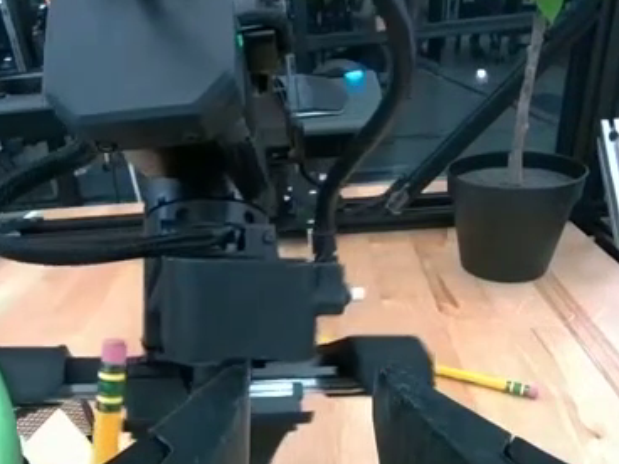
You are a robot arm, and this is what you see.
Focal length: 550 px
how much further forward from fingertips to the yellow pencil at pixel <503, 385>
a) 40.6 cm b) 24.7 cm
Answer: b
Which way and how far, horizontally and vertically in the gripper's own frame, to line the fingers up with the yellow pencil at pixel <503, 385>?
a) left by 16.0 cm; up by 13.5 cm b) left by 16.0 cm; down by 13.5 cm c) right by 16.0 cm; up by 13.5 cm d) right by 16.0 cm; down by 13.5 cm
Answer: d
